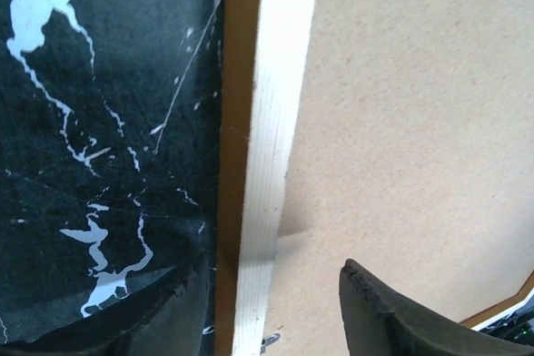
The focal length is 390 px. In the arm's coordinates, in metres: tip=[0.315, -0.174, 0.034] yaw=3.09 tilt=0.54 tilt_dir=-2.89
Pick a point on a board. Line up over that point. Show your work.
Board: at (479, 99)
Going straight down, the gripper lands at: (272, 263)
Error right in the image ≈ 0.103 m
Error up in the image ≈ 0.039 m
Image right, in the arm's axes = (cos(yaw), sin(yaw)) = (cos(3.09), sin(3.09)) = (-0.999, 0.052)
Image up, in the arm's axes = (-sin(yaw), cos(yaw)) = (-0.052, -0.999)
Move = error right × image right + error up × image up = 0.103 × (-0.999, 0.052) + 0.039 × (-0.052, -0.999) = (-0.105, -0.034) m
Goal = tip + move = (0.315, -0.174) + (-0.105, -0.034) = (0.210, -0.208) m
Distance to move = √((-0.105)² + (-0.034)²) = 0.110 m
Lined up to begin with (within 0.02 m)? 0.110 ≥ 0.02, so no
